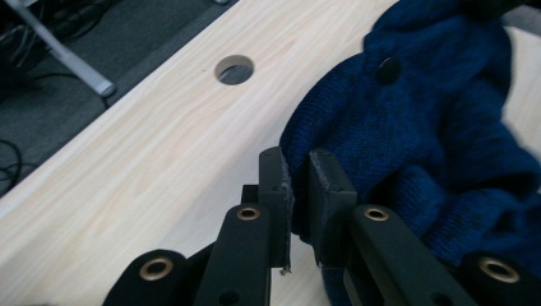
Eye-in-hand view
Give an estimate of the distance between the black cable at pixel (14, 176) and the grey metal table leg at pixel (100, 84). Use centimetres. 53.9 centimeters
